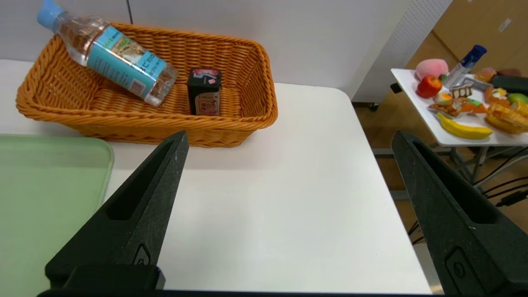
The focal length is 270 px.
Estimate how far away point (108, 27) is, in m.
0.363
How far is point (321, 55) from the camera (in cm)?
51.0
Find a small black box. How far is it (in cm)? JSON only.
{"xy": [204, 90], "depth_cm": 34.9}
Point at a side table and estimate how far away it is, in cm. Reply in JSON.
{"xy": [437, 135], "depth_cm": 95.9}
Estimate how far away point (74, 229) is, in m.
0.300
